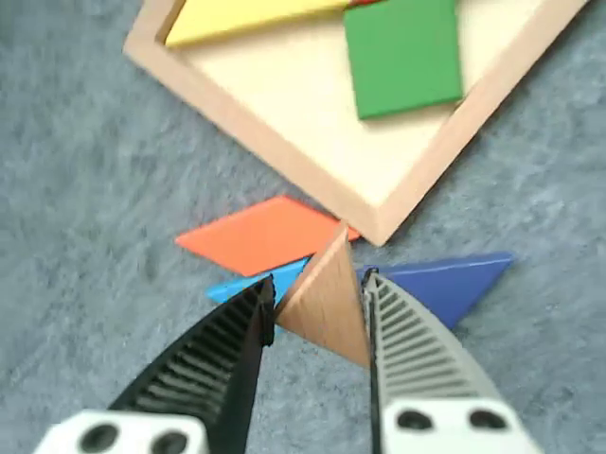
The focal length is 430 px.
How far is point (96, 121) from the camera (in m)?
0.18
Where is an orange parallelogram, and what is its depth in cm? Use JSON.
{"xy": [264, 235], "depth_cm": 16.7}
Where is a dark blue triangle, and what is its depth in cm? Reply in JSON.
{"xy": [439, 284], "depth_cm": 16.1}
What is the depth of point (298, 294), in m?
0.12
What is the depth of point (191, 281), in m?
0.19
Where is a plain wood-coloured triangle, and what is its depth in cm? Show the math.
Position in the image: (327, 302)
Edges: (279, 307), (358, 294)
Apparent size = sqrt((358 - 279)^2 + (307 - 294)^2) = 80 px
Actual size: about 2.3 cm
Distance = focal length * actual size / apparent size = 430 * 2.3 / 80 = 12.4 cm
